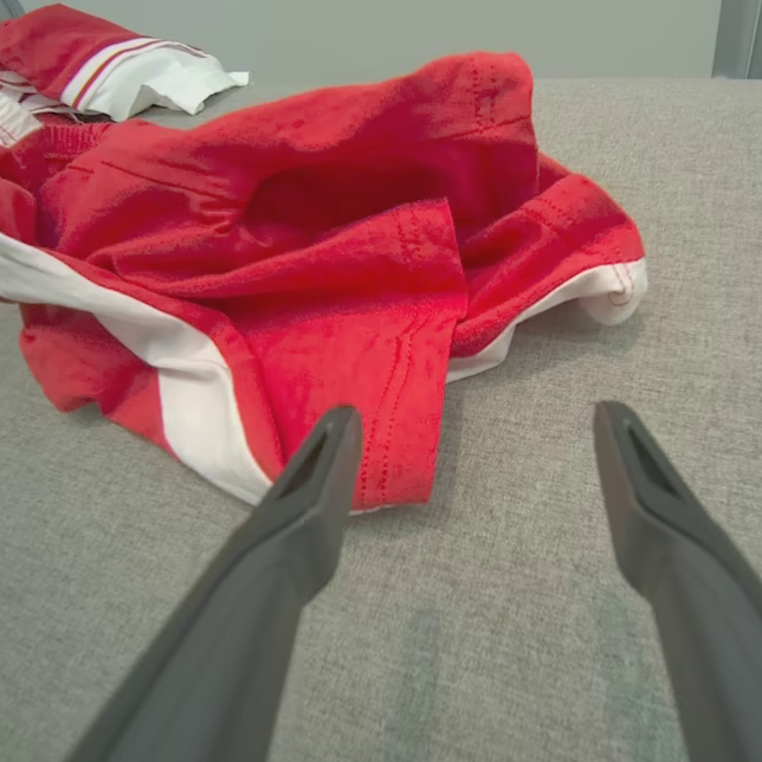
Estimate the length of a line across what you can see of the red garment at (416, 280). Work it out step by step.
Actual size ≈ 20.9 cm
Endpoints: (25, 326), (641, 255)
Apparent size = √((641 − 25)² + (326 − 255)²) = 620 px
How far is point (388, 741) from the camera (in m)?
0.130
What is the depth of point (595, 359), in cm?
18.2
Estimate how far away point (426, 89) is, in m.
0.160
